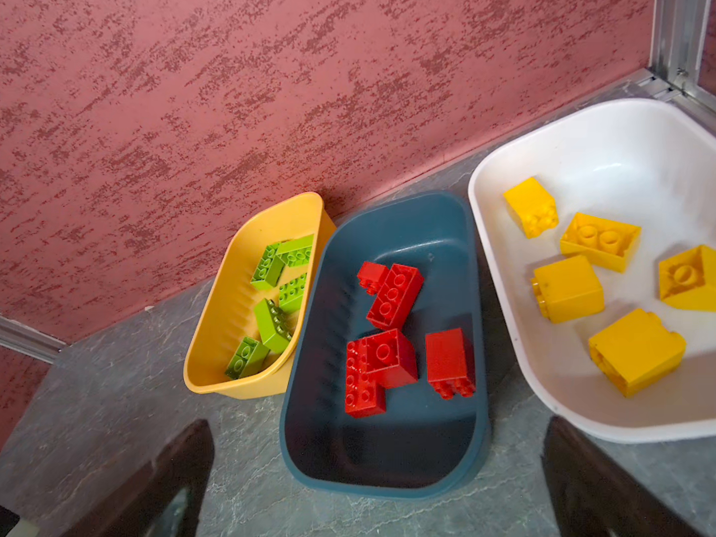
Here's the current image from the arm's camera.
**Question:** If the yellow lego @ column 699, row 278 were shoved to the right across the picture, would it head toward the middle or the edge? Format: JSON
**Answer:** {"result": "the edge"}

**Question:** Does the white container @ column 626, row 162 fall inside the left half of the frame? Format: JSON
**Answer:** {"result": "no"}

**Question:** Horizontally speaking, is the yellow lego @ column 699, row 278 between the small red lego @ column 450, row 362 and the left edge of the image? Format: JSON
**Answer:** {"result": "no"}

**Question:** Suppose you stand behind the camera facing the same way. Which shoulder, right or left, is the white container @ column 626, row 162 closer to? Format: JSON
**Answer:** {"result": "right"}

